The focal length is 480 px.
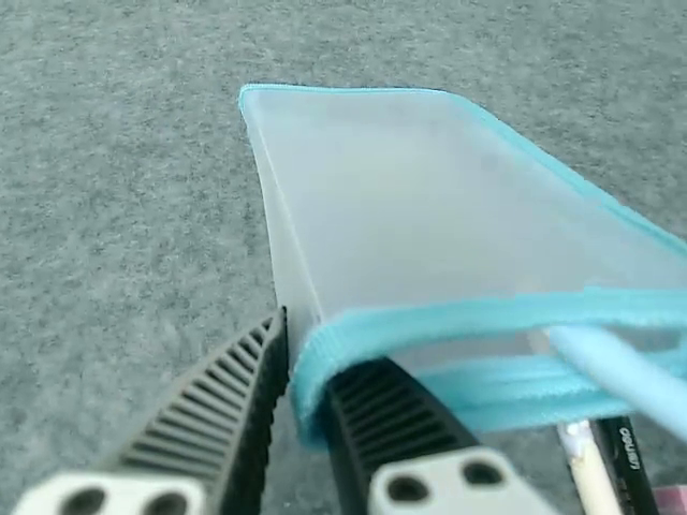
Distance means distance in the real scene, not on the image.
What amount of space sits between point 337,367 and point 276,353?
0.82 inches

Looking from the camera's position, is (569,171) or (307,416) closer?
(307,416)

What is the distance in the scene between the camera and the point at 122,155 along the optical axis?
0.260 metres

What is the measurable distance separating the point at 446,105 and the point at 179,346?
7.67 inches

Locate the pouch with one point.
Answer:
(429, 203)

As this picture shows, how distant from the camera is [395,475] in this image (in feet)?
0.243

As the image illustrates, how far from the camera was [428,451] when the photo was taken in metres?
0.083

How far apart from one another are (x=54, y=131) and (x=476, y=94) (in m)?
0.246

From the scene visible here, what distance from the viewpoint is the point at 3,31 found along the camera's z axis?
30.6cm

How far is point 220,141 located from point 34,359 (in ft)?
0.457

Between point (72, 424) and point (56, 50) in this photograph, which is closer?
point (72, 424)

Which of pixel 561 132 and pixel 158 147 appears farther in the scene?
pixel 561 132

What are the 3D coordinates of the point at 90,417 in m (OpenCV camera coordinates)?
(-0.099, 0.063, 0.191)

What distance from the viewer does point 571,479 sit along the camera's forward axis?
189mm

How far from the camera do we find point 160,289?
0.723 ft

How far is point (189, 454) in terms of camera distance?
3.22 inches

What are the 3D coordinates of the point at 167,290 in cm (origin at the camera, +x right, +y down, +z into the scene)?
(-7.9, 1.5, 22.1)

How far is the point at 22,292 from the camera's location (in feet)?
0.711
